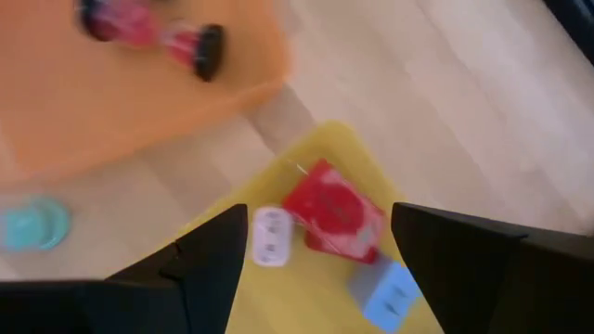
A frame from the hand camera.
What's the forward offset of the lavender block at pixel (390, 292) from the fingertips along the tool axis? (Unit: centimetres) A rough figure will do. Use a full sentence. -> The fingertips would draw level with the lavender block at pixel (390, 292) after a forward move of 7 centimetres.
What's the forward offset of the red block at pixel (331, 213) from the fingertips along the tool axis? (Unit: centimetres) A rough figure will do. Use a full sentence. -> The fingertips would draw level with the red block at pixel (331, 213) after a forward move of 9 centimetres.
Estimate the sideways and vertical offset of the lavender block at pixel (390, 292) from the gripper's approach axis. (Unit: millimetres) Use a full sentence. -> In the gripper frame, pointing the fingers straight at the lavender block at pixel (390, 292) calls for a shift of 56 millimetres right and 101 millimetres down.
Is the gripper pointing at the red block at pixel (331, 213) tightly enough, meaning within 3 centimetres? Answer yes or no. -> no
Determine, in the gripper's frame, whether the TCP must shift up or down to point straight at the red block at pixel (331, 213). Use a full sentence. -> In gripper coordinates, pointing straight at the red block at pixel (331, 213) requires the gripper to move down.
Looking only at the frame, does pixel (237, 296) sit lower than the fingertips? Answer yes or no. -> Yes.
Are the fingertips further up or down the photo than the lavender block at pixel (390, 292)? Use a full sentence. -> In the photo, the fingertips appear further up.
